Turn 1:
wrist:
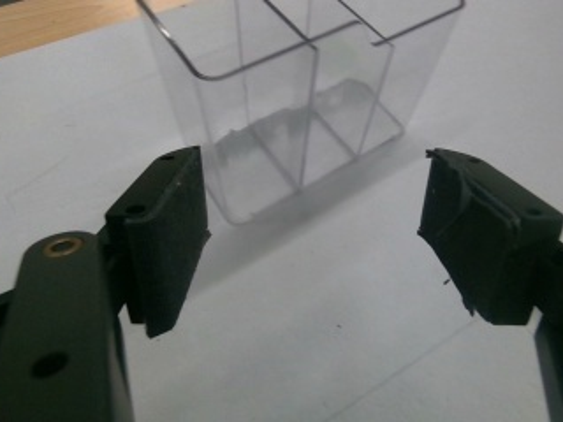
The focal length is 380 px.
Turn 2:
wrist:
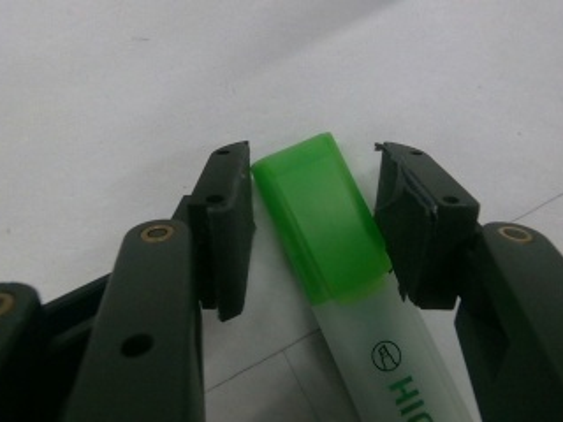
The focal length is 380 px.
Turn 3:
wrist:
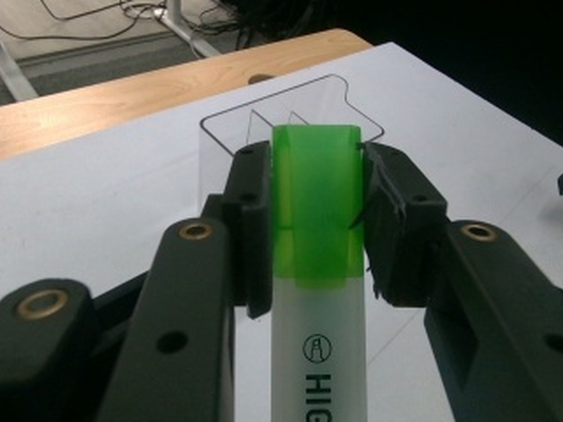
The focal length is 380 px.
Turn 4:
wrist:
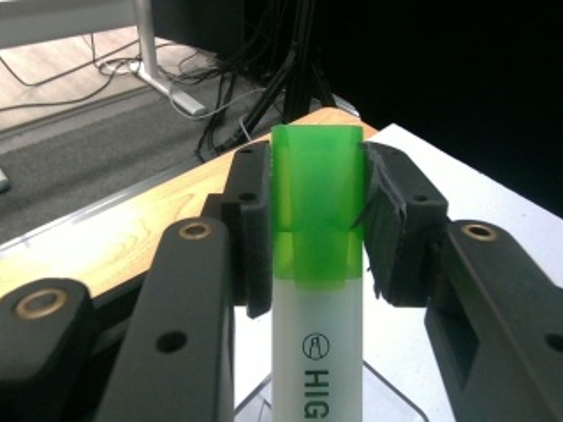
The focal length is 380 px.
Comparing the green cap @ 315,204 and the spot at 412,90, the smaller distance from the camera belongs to the green cap @ 315,204.
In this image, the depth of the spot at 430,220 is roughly 82 mm.
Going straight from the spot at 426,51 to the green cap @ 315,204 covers 1134 mm.
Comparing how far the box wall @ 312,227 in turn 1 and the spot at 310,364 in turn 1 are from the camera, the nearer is the spot at 310,364 in turn 1.
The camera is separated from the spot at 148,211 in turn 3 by 302 mm.
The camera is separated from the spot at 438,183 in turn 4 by 419 mm.
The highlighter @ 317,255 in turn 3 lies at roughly 104 mm from the camera.
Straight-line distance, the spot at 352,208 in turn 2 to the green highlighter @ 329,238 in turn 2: 10 mm.
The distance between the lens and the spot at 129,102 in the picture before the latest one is 421 mm.
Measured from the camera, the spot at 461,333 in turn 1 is 179 mm away.
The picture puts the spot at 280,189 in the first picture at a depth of 210 mm.
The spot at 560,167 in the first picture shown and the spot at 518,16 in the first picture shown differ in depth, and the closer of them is the spot at 560,167 in the first picture shown.
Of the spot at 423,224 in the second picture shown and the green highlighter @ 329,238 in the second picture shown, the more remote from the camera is the green highlighter @ 329,238 in the second picture shown.
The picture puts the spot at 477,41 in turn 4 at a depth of 955 mm.
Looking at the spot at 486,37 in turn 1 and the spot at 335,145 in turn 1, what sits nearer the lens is the spot at 335,145 in turn 1.
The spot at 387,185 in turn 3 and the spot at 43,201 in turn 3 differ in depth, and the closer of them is the spot at 387,185 in turn 3.
